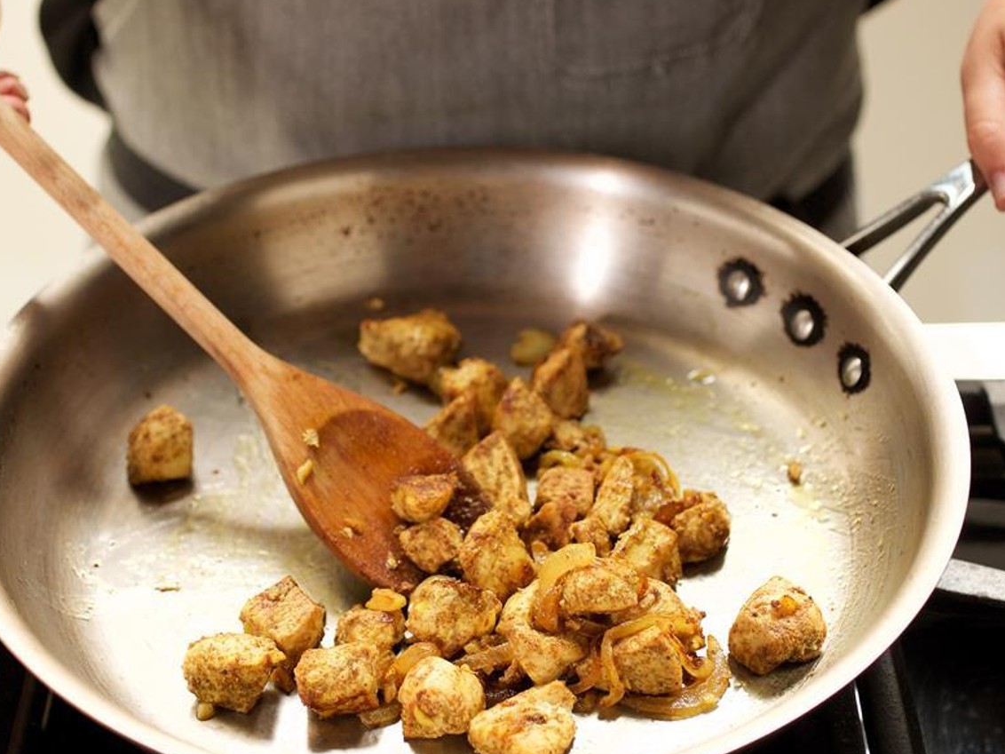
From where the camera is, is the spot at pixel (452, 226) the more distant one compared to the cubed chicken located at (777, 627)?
yes

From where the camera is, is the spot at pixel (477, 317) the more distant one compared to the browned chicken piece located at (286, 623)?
yes

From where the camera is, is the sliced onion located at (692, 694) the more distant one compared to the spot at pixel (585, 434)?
no

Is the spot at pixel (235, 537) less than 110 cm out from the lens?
yes

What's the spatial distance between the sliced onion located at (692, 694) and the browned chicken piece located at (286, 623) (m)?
0.117

